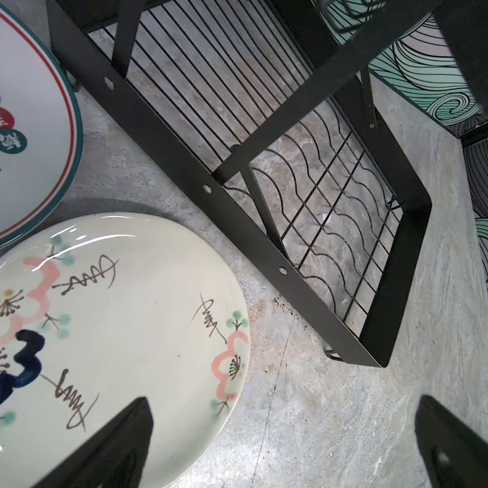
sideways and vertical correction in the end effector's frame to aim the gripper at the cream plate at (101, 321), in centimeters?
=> Left 14.0 cm and down 5.3 cm
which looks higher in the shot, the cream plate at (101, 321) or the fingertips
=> The cream plate at (101, 321)
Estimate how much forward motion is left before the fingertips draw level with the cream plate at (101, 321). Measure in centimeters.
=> Approximately 10.7 cm
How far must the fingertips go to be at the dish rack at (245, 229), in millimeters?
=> Approximately 163 mm
